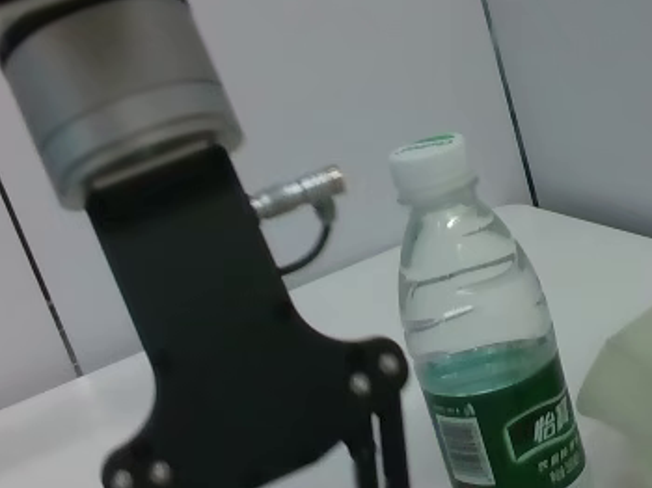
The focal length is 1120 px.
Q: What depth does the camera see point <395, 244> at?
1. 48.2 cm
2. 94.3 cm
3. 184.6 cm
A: 2
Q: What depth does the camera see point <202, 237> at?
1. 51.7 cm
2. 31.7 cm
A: 2
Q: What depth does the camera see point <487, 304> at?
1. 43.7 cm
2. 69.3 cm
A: 1
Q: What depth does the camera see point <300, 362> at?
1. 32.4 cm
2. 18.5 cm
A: 1
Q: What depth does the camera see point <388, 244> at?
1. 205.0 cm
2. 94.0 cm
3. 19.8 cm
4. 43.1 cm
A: 2
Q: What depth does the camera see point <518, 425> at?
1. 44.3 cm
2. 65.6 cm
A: 1
